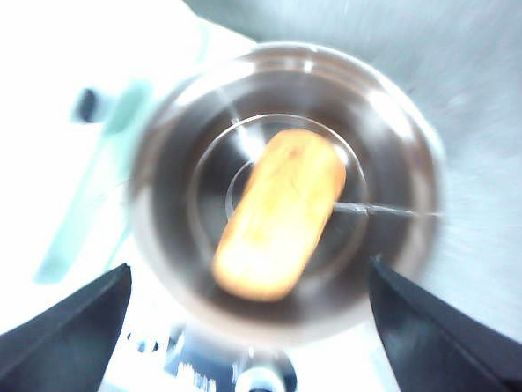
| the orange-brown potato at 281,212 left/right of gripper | right |
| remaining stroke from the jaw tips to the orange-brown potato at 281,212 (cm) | 7 |
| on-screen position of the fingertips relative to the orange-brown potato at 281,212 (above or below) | below |
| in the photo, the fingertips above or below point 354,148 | below |
